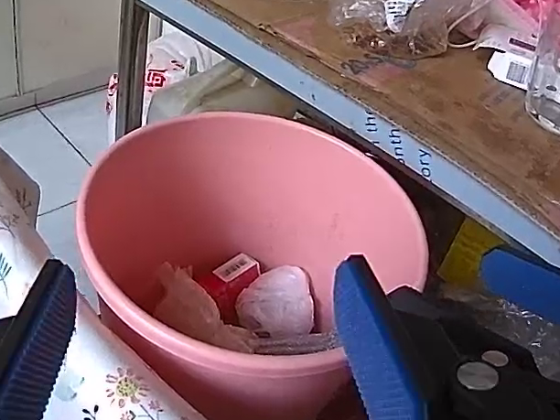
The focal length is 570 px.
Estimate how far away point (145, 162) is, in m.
0.407
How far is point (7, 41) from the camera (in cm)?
110.8
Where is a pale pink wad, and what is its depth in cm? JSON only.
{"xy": [280, 298], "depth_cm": 45.8}
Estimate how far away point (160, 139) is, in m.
0.411
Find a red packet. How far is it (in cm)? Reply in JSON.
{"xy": [234, 273], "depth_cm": 48.0}
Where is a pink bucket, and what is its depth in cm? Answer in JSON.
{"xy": [123, 239], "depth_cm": 39.2}
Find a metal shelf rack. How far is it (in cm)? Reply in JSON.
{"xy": [397, 138], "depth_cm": 44.4}
